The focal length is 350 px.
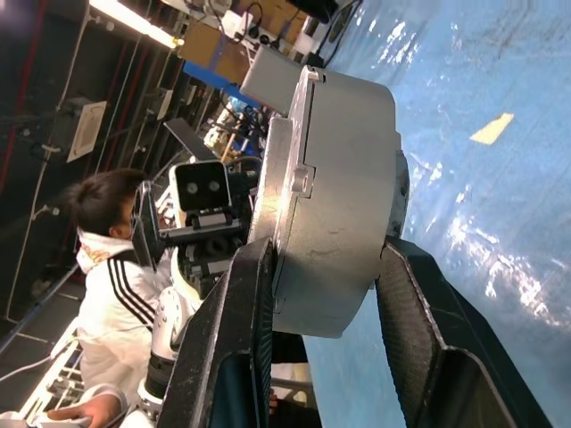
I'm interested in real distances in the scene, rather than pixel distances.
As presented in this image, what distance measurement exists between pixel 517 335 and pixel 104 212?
38.72 inches

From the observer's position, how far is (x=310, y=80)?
0.10 meters

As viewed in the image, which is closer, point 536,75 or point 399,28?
point 536,75

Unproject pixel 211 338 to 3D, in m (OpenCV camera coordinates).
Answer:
(-0.013, 0.022, 0.065)

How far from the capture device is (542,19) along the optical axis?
0.24 m

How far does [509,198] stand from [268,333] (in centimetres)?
19.4

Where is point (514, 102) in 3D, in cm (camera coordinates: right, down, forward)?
(15.4, -7.7, 23.6)

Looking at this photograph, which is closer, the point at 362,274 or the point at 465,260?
the point at 362,274

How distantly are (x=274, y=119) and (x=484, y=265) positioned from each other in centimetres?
16.5

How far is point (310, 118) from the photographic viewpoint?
3.72 inches

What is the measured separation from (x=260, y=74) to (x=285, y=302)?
0.69m

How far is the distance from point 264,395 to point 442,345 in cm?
3.3

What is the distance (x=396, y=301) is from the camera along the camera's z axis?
7.8 cm

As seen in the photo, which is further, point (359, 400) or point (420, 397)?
point (359, 400)

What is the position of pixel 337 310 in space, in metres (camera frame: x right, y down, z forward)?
(0.015, 0.026, 0.097)

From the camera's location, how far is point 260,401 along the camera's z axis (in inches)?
2.54

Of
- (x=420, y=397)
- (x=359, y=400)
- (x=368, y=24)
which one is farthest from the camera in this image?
(x=368, y=24)

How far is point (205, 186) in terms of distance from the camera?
249mm

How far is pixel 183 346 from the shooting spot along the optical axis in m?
0.07

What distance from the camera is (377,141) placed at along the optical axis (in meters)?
0.09

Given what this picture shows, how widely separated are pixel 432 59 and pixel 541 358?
31.8 centimetres

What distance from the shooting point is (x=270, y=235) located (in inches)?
3.82

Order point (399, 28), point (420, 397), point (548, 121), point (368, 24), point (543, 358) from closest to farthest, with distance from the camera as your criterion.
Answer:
point (420, 397) < point (543, 358) < point (548, 121) < point (399, 28) < point (368, 24)
